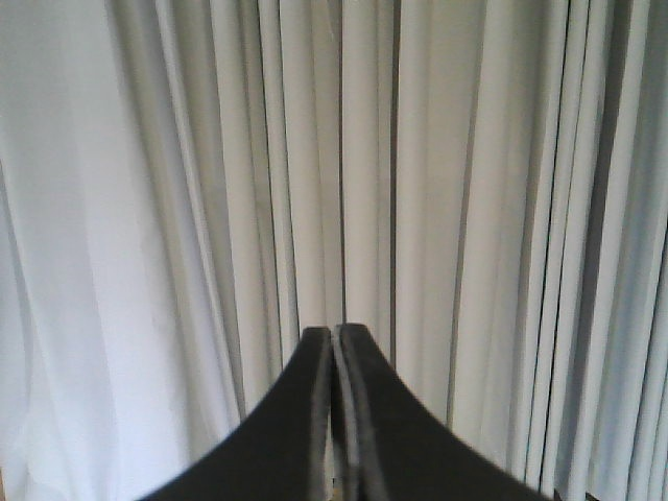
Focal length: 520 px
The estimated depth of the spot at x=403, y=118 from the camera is 38.9 in.
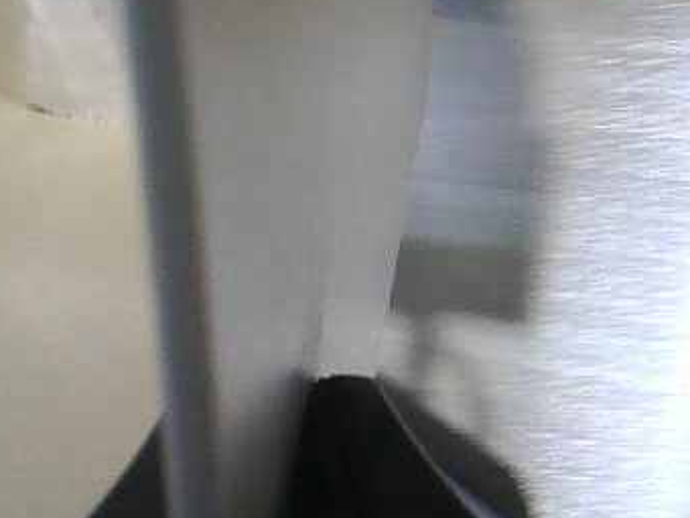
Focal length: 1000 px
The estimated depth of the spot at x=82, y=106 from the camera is 22.9 in.
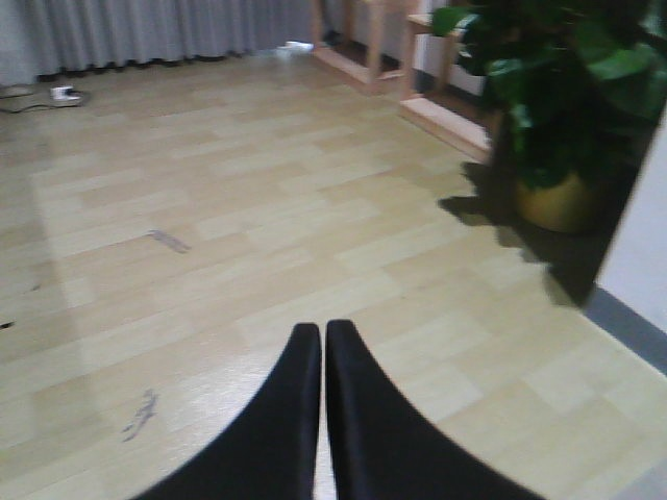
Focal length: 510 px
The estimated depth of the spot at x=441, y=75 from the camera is 104.9 in.
